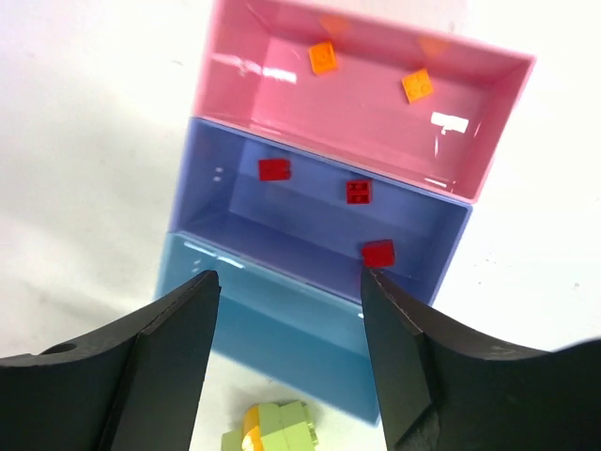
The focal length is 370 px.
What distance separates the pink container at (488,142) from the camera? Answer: 19.9 centimeters.
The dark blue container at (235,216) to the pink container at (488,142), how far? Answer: 18.8 centimeters.
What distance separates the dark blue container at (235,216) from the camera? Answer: 29.9 centimeters.
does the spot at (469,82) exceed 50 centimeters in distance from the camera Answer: Nope.
